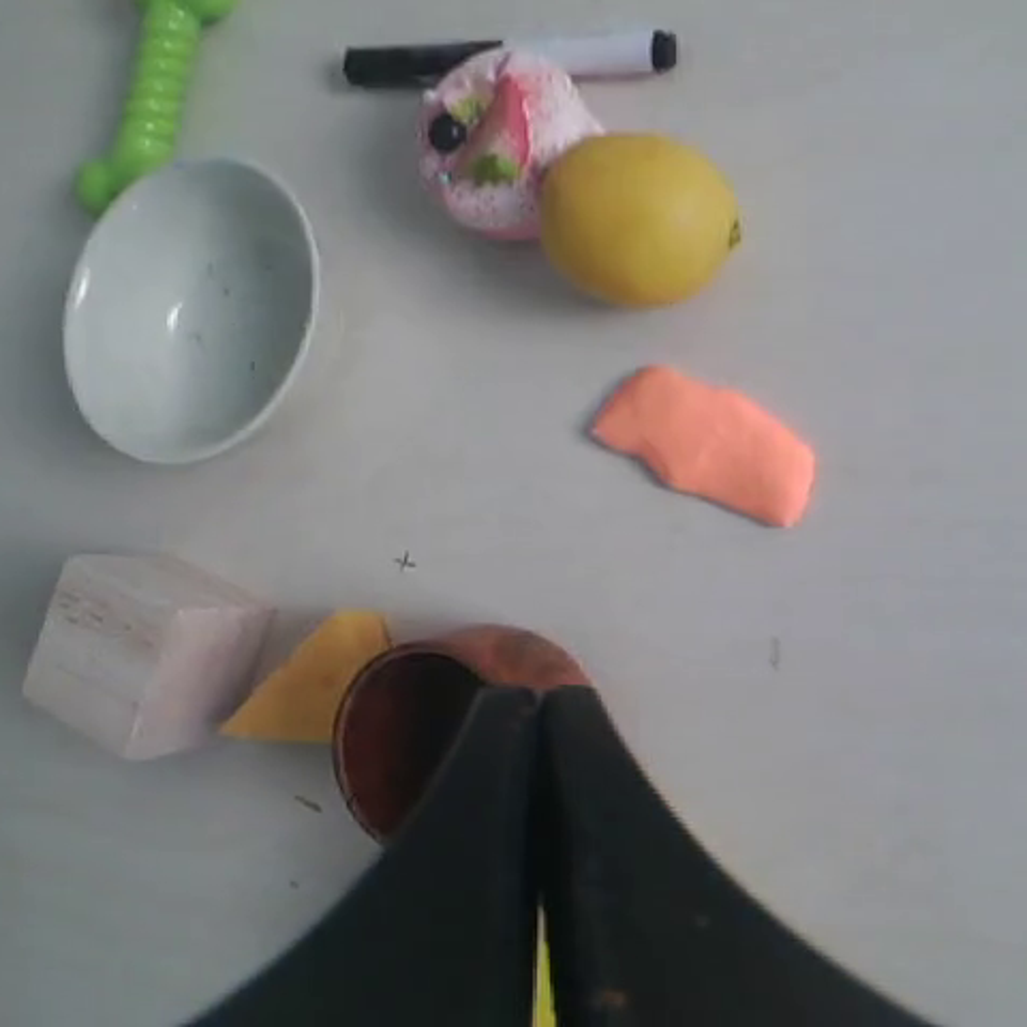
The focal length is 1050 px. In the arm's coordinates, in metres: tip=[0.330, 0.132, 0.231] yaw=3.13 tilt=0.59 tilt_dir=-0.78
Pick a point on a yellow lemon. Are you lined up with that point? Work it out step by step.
Yellow lemon: at (640, 208)
Spot straight below the gripper: (852, 611)
Error right in the picture ≈ -0.061 m
Error up in the picture ≈ 0.129 m
Picture right, in the arm's axes = (cos(yaw), sin(yaw)) = (cos(3.13), sin(3.13)) = (-1.000, 0.012)
Picture up, in the arm's axes = (-sin(yaw), cos(yaw)) = (-0.012, -1.000)
Move = error right * picture right + error up * picture up = -0.061 * (-1.000, 0.012) + 0.129 * (-0.012, -1.000) = (0.059, -0.130) m
Target = tip + move = (0.330, 0.132) + (0.059, -0.130) = (0.389, 0.002) m
Distance to move = sqrt(0.059^2 + (-0.130)^2) = 0.143 m
Lined up (within 0.02 m)? 0.143 >= 0.02, so no
